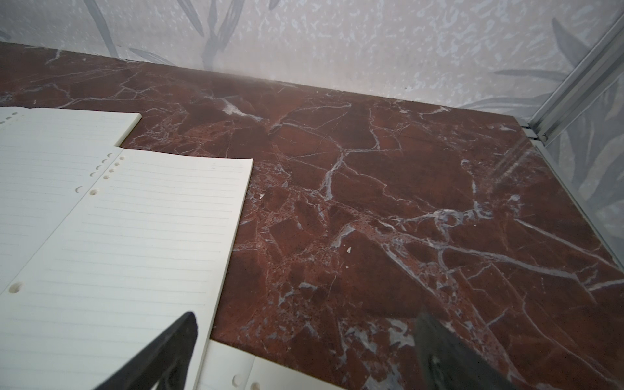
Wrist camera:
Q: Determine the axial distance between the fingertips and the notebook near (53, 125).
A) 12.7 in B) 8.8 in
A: B) 8.8 in
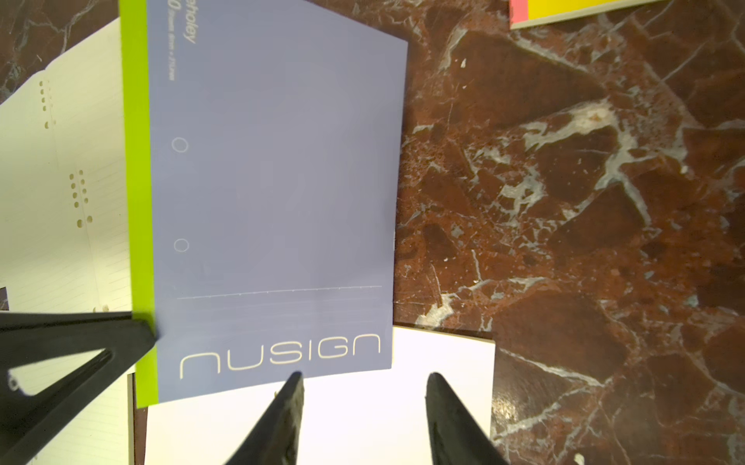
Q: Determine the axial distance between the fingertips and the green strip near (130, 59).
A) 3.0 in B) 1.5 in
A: A) 3.0 in
